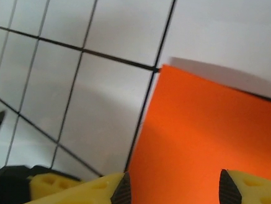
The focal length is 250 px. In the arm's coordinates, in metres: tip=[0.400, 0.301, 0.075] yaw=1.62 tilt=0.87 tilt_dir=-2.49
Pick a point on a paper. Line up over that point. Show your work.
Paper: at (214, 148)
Going straight down, the gripper lands at: (235, 170)
Offset right in the image ≈ -0.012 m
Offset up in the image ≈ 0.014 m
Image right, in the arm's axes = (cos(yaw), sin(yaw)) = (cos(1.62), sin(1.62)) = (-0.049, 0.999)
Image up, in the arm's axes = (-sin(yaw), cos(yaw)) = (-0.999, -0.049)
Move = offset right × image right + offset up × image up = -0.012 × (-0.049, 0.999) + 0.014 × (-0.999, -0.049) = (-0.013, -0.013) m
Target = tip + move = (0.400, 0.301) + (-0.013, -0.013) = (0.387, 0.288) m
Length of the move = √((-0.013)² + (-0.013)²) = 0.018 m
Lined up to begin with (within 0.02 m)? 0.018 < 0.02, so yes
